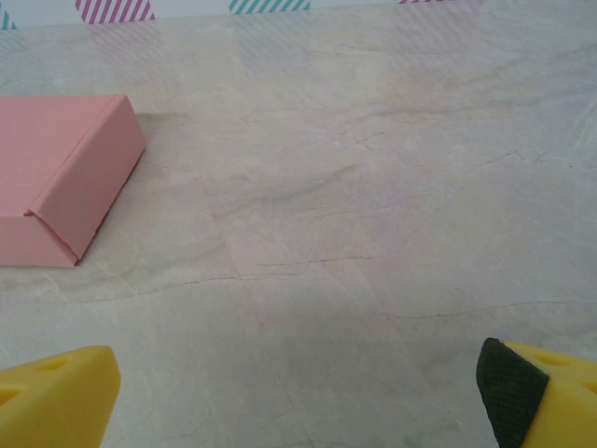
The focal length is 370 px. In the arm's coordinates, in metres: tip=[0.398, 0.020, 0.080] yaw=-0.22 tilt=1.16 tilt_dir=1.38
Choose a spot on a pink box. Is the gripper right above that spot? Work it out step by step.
Pink box: at (71, 149)
Going straight down, the gripper lands at: (314, 424)
Error right in the image ~ -0.128 m
Error up in the image ~ 0.130 m
Image right, in the arm's axes = (cos(yaw), sin(yaw)) = (cos(-0.22), sin(-0.22)) = (0.976, -0.218)
Image up, in the arm's axes = (-sin(yaw), cos(yaw)) = (0.218, 0.976)
Move = error right * image right + error up * image up = -0.128 * (0.976, -0.218) + 0.130 * (0.218, 0.976) = (-0.097, 0.155) m
New position = tip + move = (0.398, 0.020) + (-0.097, 0.155) = (0.301, 0.175) m
Length of the move = sqrt((-0.097)**2 + 0.155**2) = 0.183 m
Lined up (within 0.02 m)? 0.183 >= 0.02, so no
